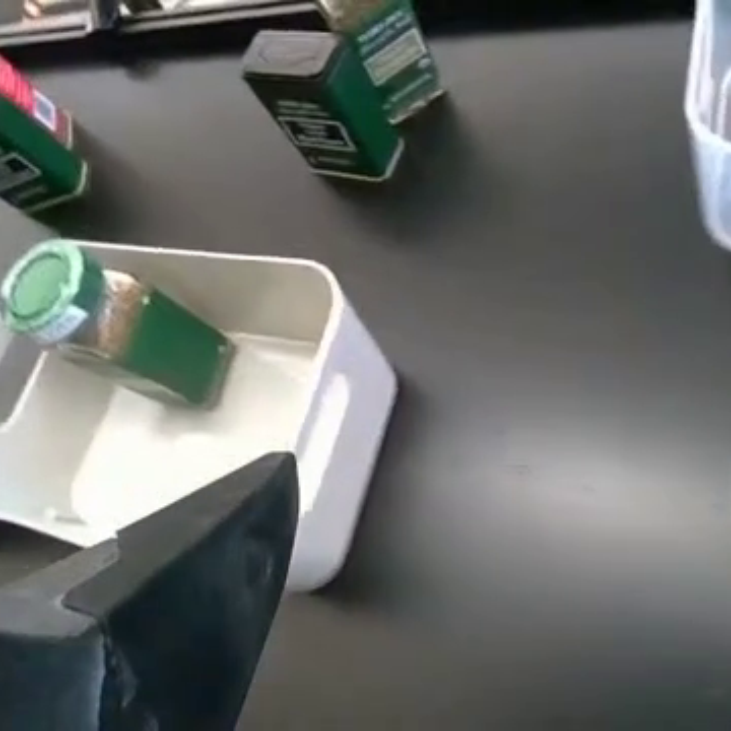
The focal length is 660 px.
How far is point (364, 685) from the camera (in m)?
0.28
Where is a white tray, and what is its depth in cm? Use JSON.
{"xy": [96, 455], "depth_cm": 37.6}
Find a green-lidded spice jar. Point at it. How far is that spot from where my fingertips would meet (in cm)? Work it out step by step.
Where the fingertips would meet: pixel (521, 479), depth ≈ 10.9 cm
Green-lidded spice jar: pixel (96, 315), depth ≈ 28.3 cm
Forward = object depth − fingertip depth = 28.3 − 10.9 = 17.4 cm
Right of the fingertips ≈ -16.8 cm
Down from the fingertips ≈ -4.1 cm
Straight-line distance = √(forward² + right² + down²) = √(17.4² + (-16.8)² + (-4.1)²) = 24.5 cm
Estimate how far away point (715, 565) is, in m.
0.26
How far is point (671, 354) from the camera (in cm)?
29.6
